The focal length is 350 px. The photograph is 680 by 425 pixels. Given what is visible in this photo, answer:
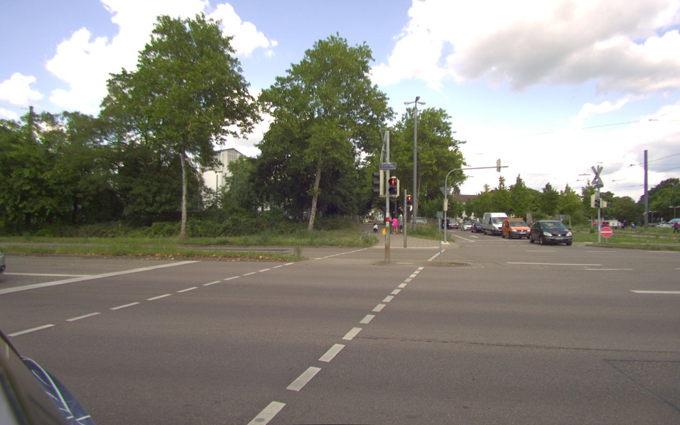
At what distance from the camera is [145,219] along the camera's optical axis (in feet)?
87.9

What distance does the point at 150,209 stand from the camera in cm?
2620

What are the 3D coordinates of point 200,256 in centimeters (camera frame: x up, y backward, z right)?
(-152, -1227, -465)

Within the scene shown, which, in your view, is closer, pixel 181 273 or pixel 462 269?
pixel 181 273

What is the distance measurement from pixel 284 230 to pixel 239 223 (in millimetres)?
3608

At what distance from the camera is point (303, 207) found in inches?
1424

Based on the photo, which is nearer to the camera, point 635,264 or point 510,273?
point 510,273

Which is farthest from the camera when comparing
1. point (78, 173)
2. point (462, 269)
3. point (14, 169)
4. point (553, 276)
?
point (78, 173)

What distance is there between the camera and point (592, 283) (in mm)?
8051

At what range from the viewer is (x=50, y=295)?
22.3 ft

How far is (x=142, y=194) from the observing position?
1007 inches

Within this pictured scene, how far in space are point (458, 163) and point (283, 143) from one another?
18.1 metres

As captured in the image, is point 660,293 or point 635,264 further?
point 635,264

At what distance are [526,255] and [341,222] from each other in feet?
68.1

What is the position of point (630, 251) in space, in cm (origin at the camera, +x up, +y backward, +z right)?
(-198, -1764, 1475)

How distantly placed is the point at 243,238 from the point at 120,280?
15.9 metres

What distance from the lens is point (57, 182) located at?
2584 cm

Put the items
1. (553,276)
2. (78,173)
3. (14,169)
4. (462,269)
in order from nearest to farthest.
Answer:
(553,276) → (462,269) → (14,169) → (78,173)

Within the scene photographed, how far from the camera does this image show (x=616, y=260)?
42.9 ft

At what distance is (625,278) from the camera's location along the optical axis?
28.6 feet

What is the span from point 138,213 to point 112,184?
4766 millimetres

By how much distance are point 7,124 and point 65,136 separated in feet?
11.9

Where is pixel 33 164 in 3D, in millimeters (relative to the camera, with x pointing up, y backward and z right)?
(3301, -25920, -22062)
